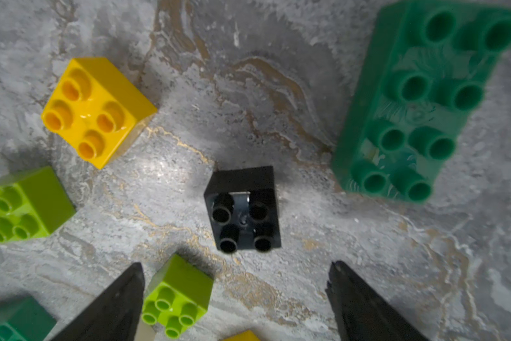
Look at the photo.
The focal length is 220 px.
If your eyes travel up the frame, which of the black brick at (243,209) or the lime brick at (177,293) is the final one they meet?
The black brick.
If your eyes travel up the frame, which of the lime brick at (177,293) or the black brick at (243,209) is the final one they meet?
The black brick.
